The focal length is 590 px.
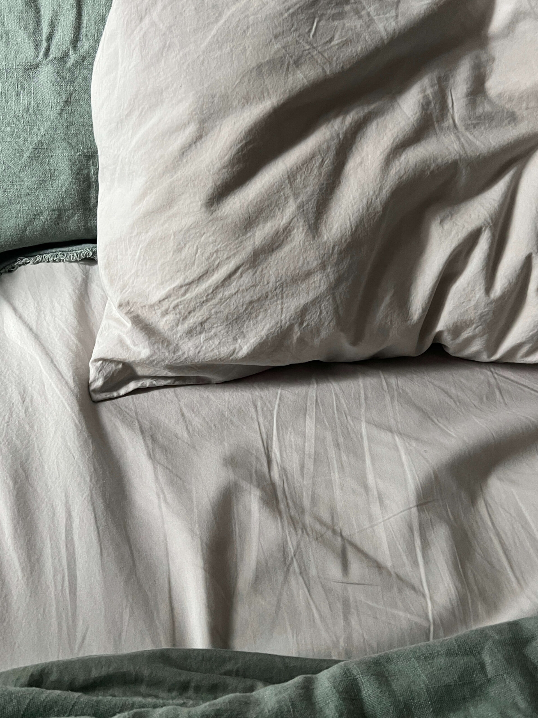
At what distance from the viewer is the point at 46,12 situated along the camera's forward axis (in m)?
0.67

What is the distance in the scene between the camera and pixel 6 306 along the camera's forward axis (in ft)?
2.16

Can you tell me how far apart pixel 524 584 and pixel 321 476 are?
184 mm

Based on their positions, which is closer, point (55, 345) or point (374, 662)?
point (374, 662)

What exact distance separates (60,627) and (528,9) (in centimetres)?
63

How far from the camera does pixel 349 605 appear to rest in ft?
1.51

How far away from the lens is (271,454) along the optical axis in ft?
1.77

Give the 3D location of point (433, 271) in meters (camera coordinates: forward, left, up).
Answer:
(0.53, -0.15, 0.08)

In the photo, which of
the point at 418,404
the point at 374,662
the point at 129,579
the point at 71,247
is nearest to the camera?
the point at 374,662

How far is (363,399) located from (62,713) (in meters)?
0.36

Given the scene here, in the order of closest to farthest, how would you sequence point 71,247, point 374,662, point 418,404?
point 374,662, point 418,404, point 71,247

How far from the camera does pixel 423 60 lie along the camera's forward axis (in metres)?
0.53

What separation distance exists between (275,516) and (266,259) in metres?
0.22

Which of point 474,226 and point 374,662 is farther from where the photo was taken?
point 474,226

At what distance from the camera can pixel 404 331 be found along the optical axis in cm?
56

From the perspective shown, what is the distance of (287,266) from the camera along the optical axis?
51 centimetres

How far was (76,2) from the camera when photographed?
67cm

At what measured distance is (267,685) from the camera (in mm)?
396

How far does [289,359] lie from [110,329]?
18 centimetres

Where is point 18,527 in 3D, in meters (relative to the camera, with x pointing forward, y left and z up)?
(0.48, 0.20, -0.14)

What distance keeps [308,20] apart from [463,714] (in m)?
0.52

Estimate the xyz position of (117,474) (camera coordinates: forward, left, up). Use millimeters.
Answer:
(525, 134, -103)

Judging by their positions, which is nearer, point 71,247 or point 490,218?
point 490,218
